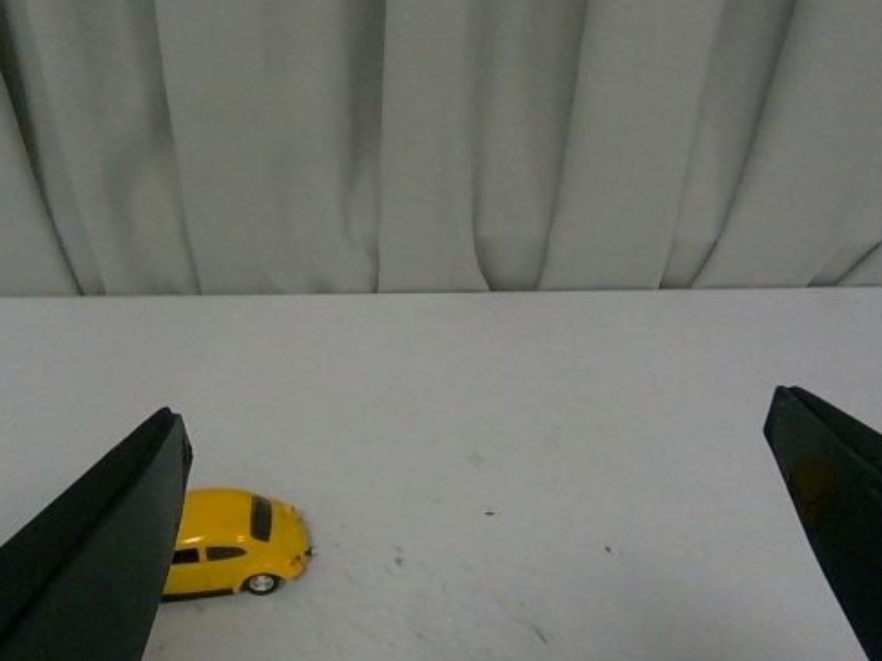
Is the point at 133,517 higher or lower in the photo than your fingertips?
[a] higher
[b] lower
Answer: b
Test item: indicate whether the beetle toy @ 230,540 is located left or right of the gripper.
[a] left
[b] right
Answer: a
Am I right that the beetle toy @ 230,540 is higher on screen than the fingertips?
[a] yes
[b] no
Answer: b
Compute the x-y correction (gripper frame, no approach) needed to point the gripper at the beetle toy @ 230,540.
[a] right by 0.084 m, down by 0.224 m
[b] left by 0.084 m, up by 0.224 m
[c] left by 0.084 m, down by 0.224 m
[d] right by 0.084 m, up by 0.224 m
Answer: c
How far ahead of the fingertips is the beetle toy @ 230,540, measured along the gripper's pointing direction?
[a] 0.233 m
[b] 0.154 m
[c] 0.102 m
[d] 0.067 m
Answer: b
